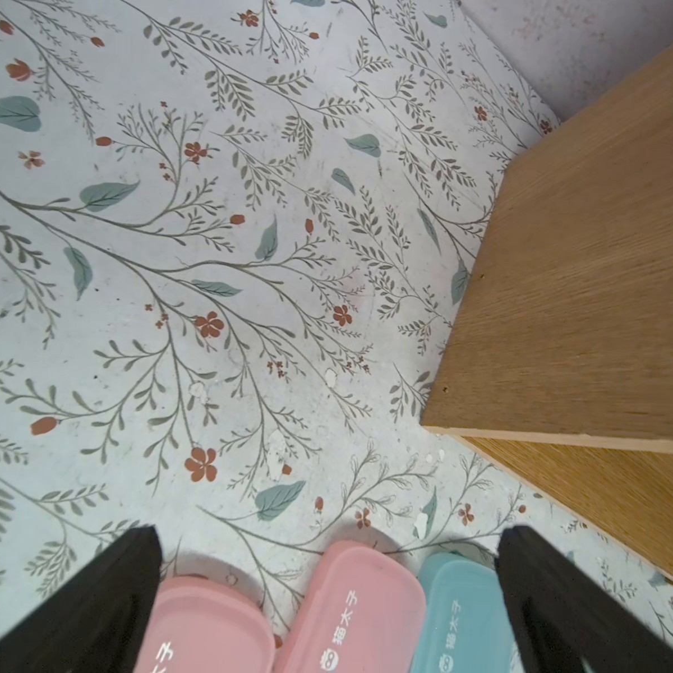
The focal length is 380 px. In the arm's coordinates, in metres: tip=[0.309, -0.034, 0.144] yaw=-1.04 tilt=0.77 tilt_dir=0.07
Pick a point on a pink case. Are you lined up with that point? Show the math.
Pink case: pixel (359, 620)
Spot straight below the gripper: (245, 471)
Gap right in the picture ≈ 0.065 m
Gap up in the picture ≈ -0.077 m
Picture right, in the arm's axes = (cos(yaw), sin(yaw)) = (cos(-1.04), sin(-1.04)) = (0.506, -0.862)
Picture up, in the arm's axes = (-sin(yaw), cos(yaw)) = (0.862, 0.506)
Move = gap right × picture right + gap up × picture up = 0.065 × (0.506, -0.862) + (-0.077) × (0.862, 0.506) = (-0.033, -0.095) m
Target = tip + move = (0.309, -0.034) + (-0.033, -0.095) = (0.276, -0.129) m
Distance to move = √((-0.033)² + (-0.095)²) = 0.101 m
Lined up (within 0.02 m)? 0.101 ≥ 0.02, so no
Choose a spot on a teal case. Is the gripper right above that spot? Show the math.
Teal case: pixel (468, 636)
Spot straight below the gripper: (245, 471)
Gap right in the picture ≈ 0.140 m
Gap up in the picture ≈ -0.099 m
Picture right, in the arm's axes = (cos(yaw), sin(yaw)) = (cos(-1.04), sin(-1.04)) = (0.506, -0.862)
Picture up, in the arm's axes = (-sin(yaw), cos(yaw)) = (0.862, 0.506)
Move = gap right × picture right + gap up × picture up = 0.140 × (0.506, -0.862) + (-0.099) × (0.862, 0.506) = (-0.014, -0.171) m
Target = tip + move = (0.309, -0.034) + (-0.014, -0.171) = (0.295, -0.205) m
Distance to move = √((-0.014)² + (-0.171)²) = 0.172 m
Lined up (within 0.02 m)? 0.172 ≥ 0.02, so no
